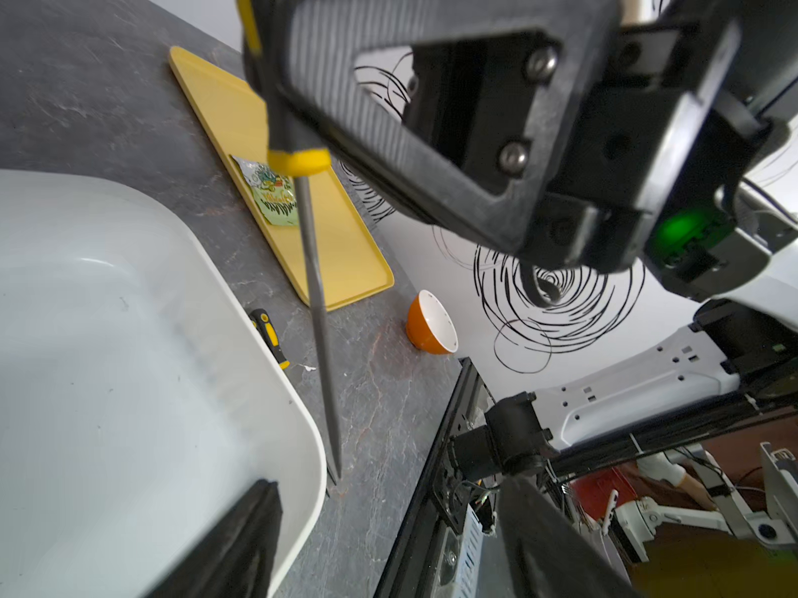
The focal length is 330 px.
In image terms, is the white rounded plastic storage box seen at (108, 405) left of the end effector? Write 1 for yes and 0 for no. 1
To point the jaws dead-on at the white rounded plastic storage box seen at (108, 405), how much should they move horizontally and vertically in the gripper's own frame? Left 17.4 centimetres, down 5.9 centimetres.
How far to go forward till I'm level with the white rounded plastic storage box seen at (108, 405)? 9.6 centimetres.
